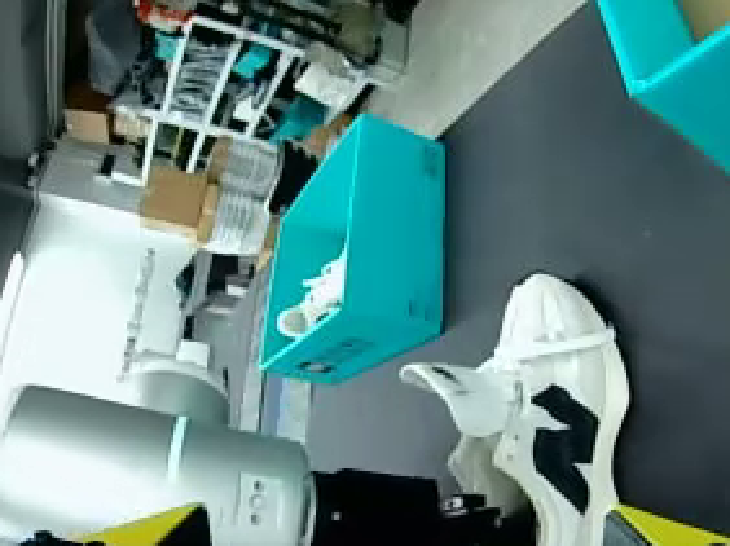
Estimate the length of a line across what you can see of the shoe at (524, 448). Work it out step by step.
Real span ~ 14.1 cm
Edges: (451, 469), (623, 422)
Span in pixels = sqrt((623 - 451)**2 + (469 - 422)**2) = 178 px
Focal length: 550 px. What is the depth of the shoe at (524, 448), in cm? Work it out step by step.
Depth = focal length * real span / span in pixels = 550 * 14.1 / 178 = 43.6 cm
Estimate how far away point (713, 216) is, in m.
0.367
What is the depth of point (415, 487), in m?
0.326
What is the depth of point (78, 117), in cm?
409.3
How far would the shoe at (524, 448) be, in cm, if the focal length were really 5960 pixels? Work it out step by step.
Depth = focal length * real span / span in pixels = 5960 * 14.1 / 178 = 472.1 cm
